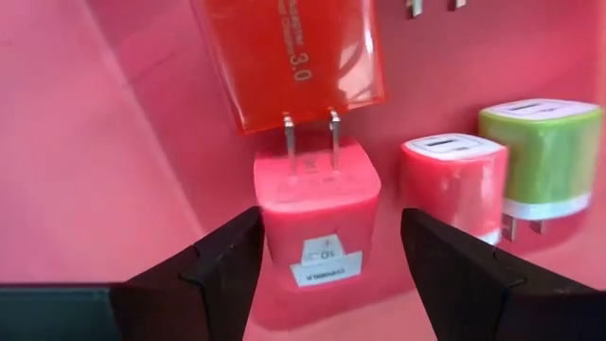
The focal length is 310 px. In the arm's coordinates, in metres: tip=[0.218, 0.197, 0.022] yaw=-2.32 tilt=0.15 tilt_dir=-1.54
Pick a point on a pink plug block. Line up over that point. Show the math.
Pink plug block: pixel (317, 217)
Going straight down, the gripper lands at: (333, 226)
Error right in the picture ~ -0.009 m
Error up in the picture ~ 0.014 m
Picture right, in the arm's axes = (cos(yaw), sin(yaw)) = (cos(-2.32), sin(-2.32)) = (-0.681, -0.732)
Picture up, in the arm's axes = (-sin(yaw), cos(yaw)) = (0.732, -0.681)
Move = error right * picture right + error up * picture up = -0.009 * (-0.681, -0.732) + 0.014 * (0.732, -0.681) = (0.016, -0.003) m
Target = tip + move = (0.218, 0.197) + (0.016, -0.003) = (0.234, 0.194) m
Distance to move = sqrt(0.016**2 + (-0.003)**2) = 0.016 m
Already lined up (within 0.02 m)? 0.016 < 0.02, so yes
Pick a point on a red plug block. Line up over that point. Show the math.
Red plug block: pixel (289, 57)
Going straight down, the gripper lands at: (333, 226)
Error right in the picture ~ -0.015 m
Error up in the picture ~ 0.054 m
Picture right, in the arm's axes = (cos(yaw), sin(yaw)) = (cos(-2.32), sin(-2.32)) = (-0.681, -0.732)
Picture up, in the arm's axes = (-sin(yaw), cos(yaw)) = (0.732, -0.681)
Move = error right * picture right + error up * picture up = -0.015 * (-0.681, -0.732) + 0.054 * (0.732, -0.681) = (0.050, -0.026) m
Target = tip + move = (0.218, 0.197) + (0.050, -0.026) = (0.268, 0.171) m
Distance to move = sqrt(0.050**2 + (-0.026)**2) = 0.056 m
Already lined up (within 0.02 m)? 0.056 >= 0.02, so no
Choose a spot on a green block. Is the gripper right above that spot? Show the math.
Green block: pixel (540, 152)
Going straight down, the gripper lands at: (333, 226)
Error right in the picture ~ 0.061 m
Error up in the picture ~ 0.028 m
Picture right, in the arm's axes = (cos(yaw), sin(yaw)) = (cos(-2.32), sin(-2.32)) = (-0.681, -0.732)
Picture up, in the arm's axes = (-sin(yaw), cos(yaw)) = (0.732, -0.681)
Move = error right * picture right + error up * picture up = 0.061 * (-0.681, -0.732) + 0.028 * (0.732, -0.681) = (-0.021, -0.064) m
Target = tip + move = (0.218, 0.197) + (-0.021, -0.064) = (0.197, 0.133) m
Distance to move = sqrt((-0.021)**2 + (-0.064)**2) = 0.067 m
Lined up (within 0.02 m)? 0.067 >= 0.02, so no
